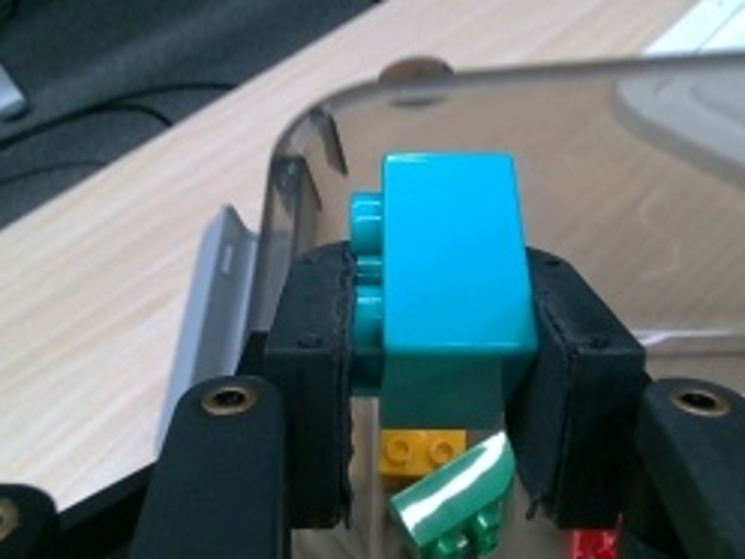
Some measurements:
End to end, the turquoise plastic building brick at (443, 320) spans about 4.3 cm.
The physical width of the turquoise plastic building brick at (443, 320) comes out to 2.4 cm.
